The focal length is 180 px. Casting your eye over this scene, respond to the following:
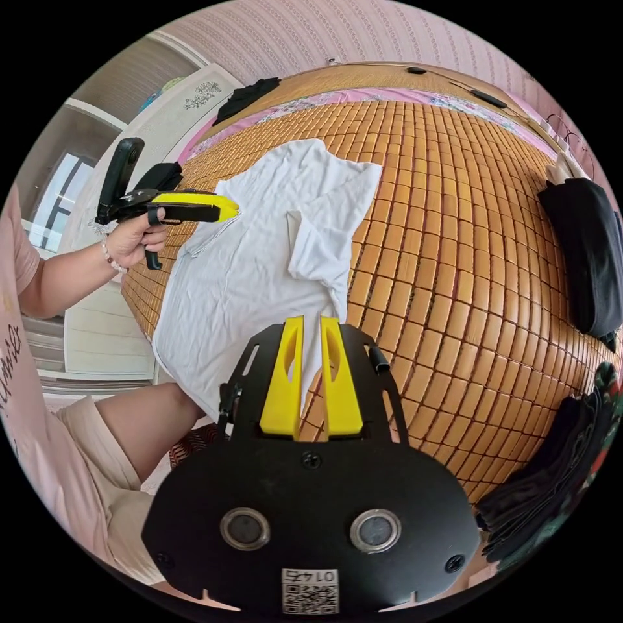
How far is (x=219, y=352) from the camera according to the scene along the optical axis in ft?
0.896

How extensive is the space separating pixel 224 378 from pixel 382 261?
28.3 centimetres

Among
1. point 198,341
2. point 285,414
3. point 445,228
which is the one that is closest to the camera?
point 285,414

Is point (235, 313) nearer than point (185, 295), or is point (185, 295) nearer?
point (235, 313)

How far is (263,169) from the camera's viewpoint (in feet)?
1.039

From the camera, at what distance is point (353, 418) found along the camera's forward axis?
0.061 meters

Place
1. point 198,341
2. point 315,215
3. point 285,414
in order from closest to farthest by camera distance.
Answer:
point 285,414 → point 315,215 → point 198,341

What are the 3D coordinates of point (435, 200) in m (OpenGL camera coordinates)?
(0.165, 0.162, -0.183)

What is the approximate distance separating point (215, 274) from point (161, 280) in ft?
0.904

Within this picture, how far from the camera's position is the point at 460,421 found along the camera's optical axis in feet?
0.467

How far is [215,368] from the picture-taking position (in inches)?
10.73

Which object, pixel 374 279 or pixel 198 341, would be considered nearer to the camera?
pixel 374 279

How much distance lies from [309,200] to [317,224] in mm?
56

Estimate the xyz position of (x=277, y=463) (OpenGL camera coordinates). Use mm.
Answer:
(-11, -42, -43)

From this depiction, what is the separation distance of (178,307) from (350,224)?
384 mm

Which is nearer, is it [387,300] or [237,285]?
[387,300]

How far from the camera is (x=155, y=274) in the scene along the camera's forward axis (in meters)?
0.441

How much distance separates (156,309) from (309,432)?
50.9 cm

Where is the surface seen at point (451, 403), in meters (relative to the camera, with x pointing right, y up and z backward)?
(0.148, -0.090, -0.150)

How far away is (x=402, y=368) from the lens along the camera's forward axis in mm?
176

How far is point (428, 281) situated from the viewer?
0.177 meters

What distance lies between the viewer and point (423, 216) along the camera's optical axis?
0.188m

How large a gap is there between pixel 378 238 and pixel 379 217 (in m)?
0.035
